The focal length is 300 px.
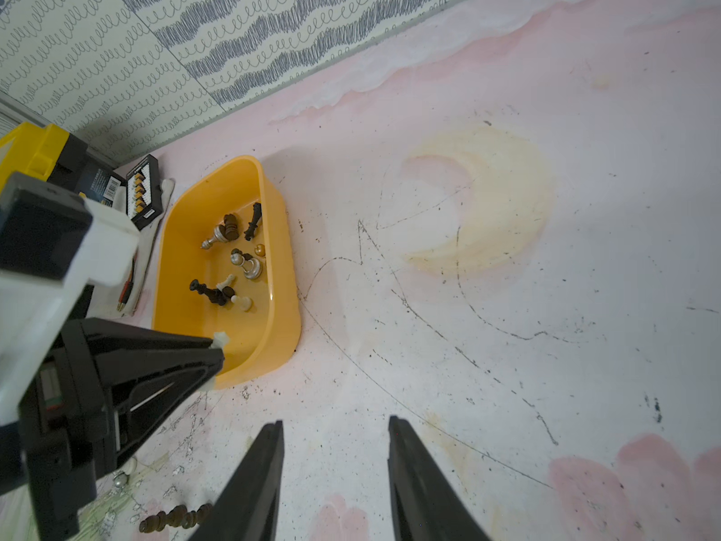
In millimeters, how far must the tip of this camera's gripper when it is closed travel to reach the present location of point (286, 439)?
218

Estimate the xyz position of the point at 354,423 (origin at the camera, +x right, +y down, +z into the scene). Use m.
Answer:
(-0.007, 0.122, 0.264)

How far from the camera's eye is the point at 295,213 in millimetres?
375

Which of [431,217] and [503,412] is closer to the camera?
[503,412]

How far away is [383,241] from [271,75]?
15.23 inches

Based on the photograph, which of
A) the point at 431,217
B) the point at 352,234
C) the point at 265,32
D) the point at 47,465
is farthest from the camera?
the point at 265,32

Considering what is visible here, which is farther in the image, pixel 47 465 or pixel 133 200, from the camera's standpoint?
pixel 133 200

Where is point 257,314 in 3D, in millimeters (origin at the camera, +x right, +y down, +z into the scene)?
(-121, 47, 340)

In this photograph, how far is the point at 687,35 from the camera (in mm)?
269

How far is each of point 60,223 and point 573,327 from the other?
0.299 meters

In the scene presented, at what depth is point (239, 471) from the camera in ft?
0.230

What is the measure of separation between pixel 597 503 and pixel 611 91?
11.44 inches

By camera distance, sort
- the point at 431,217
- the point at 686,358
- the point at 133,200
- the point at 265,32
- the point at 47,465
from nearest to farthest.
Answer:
the point at 47,465 → the point at 686,358 → the point at 431,217 → the point at 265,32 → the point at 133,200

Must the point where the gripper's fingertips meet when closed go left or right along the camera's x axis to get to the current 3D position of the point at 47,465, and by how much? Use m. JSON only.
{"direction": "left", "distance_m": 0.118}

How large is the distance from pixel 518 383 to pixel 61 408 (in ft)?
0.876

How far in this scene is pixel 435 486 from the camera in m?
0.070

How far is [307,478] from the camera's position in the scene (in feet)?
0.859

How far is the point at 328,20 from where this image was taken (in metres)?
0.433

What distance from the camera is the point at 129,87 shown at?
51.5 centimetres

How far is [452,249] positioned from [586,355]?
0.383 feet

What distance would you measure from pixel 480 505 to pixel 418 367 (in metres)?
0.090

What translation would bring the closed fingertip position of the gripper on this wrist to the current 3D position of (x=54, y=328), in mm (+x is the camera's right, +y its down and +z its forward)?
(-121, -25, 21)

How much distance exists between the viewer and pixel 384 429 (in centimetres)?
25.3

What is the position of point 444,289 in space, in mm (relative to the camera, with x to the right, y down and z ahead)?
(71, 15, 273)

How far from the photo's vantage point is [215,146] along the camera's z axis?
50.8 centimetres

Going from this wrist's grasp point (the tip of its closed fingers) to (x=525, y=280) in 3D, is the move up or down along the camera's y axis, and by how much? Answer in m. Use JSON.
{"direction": "up", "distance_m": 0.042}

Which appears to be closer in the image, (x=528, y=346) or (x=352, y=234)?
(x=528, y=346)
